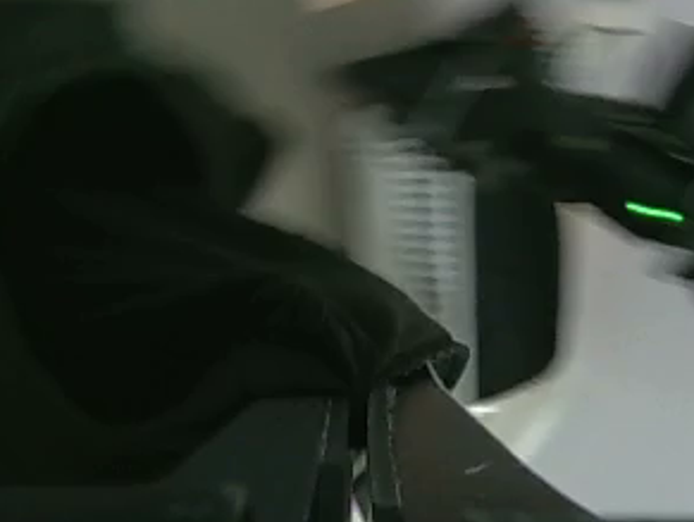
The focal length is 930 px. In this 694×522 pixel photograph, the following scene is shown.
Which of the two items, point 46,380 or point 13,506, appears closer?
point 13,506

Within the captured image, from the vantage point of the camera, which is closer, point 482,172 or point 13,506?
point 13,506

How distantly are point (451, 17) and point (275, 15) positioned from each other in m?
0.280

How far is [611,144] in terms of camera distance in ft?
1.667

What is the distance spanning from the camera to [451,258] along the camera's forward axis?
69.2 centimetres

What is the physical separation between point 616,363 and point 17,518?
902mm

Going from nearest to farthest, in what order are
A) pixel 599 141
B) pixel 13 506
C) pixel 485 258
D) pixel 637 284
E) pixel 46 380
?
pixel 13 506
pixel 46 380
pixel 599 141
pixel 485 258
pixel 637 284

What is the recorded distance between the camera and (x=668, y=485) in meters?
0.893

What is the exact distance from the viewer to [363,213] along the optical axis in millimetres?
727

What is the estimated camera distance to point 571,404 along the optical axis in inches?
36.53

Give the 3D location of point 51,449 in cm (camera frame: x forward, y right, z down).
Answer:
(19.2, -6.0, 3.8)

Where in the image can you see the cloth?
(151, 280)

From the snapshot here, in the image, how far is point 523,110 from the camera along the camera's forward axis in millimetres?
521

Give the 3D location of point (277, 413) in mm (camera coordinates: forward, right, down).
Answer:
(99, -7, 16)

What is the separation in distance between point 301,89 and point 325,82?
0.114ft

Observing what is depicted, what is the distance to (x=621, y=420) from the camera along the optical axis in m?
0.904

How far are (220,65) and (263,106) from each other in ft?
0.169

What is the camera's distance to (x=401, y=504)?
0.075m
